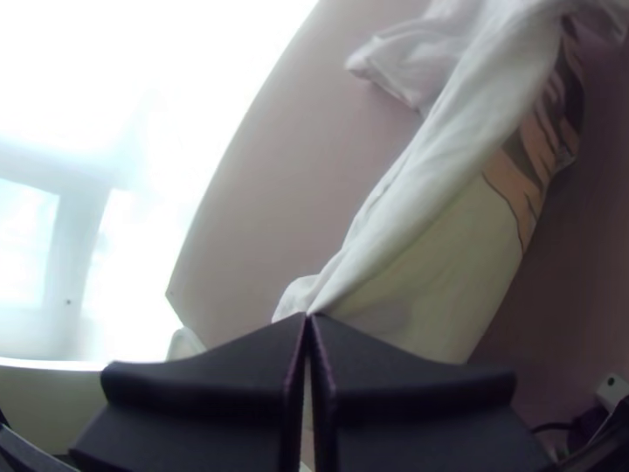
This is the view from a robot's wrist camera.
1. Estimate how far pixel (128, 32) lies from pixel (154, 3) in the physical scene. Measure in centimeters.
7.9
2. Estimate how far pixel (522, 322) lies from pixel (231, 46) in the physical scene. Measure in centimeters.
71.0
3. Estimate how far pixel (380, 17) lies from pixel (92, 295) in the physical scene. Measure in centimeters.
86.3
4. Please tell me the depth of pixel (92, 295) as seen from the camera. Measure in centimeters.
60.1
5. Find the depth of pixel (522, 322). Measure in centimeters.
21.9
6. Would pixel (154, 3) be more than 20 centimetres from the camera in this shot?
Yes
